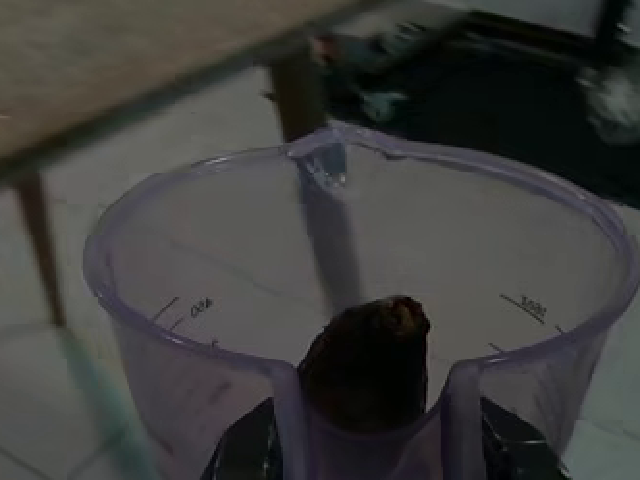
<question>between the point at column 286, row 430 and the point at column 617, row 270 which is further from camera</question>
<answer>the point at column 617, row 270</answer>
<question>Need depth of the point at column 506, row 475 from the camera. A rough figure will do.</question>
<answer>approximately 3 inches</answer>
<question>Please tell me the depth of the point at column 78, row 122 as seen from the camera. A rough figure will do.</question>
<answer>approximately 13 inches</answer>
